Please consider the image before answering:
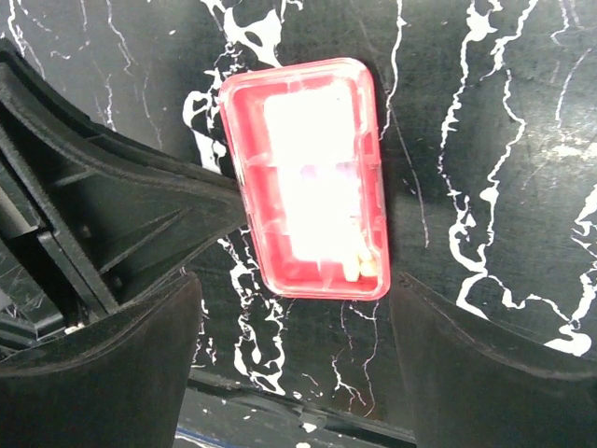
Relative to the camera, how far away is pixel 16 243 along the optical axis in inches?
5.35

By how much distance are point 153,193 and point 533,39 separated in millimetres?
157

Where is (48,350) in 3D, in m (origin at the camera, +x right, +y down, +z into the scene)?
(-0.049, 0.025, 0.078)

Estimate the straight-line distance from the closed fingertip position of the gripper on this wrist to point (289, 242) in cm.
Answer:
7.6

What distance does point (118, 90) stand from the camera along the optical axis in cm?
22.1

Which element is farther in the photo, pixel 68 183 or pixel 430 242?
pixel 430 242

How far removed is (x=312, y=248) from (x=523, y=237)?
0.103 m

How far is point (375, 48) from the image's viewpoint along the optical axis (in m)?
0.168

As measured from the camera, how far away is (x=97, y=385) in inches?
2.83

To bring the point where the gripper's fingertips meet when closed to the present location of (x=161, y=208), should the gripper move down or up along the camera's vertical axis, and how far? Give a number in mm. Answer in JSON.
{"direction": "up", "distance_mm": 27}

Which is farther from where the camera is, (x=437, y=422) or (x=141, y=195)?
(x=141, y=195)

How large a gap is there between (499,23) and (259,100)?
10.3 centimetres

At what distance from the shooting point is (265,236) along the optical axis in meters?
0.214

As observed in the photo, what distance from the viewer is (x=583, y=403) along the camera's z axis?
0.048 meters

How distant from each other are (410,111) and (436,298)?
9.3cm

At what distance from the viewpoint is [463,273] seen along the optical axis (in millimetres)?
202

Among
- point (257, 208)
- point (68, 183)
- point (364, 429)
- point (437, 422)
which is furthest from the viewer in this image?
point (364, 429)

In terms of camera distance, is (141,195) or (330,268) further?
(330,268)

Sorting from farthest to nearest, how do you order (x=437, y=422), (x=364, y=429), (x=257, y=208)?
(x=364, y=429), (x=257, y=208), (x=437, y=422)

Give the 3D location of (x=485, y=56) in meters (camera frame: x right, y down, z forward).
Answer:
(0.072, -0.065, 0.156)

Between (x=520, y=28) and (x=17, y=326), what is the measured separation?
46.6cm

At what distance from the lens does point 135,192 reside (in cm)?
16.1

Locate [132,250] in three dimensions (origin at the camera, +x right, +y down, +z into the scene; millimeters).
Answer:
(-67, 11, 164)

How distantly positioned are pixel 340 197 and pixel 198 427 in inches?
11.14

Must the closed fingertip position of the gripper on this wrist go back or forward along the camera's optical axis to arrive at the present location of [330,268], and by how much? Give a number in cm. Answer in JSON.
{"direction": "forward", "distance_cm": 6.9}

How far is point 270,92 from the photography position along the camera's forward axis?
0.614ft

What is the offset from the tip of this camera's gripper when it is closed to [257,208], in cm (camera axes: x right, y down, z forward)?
(-1.9, -2.8, 5.9)
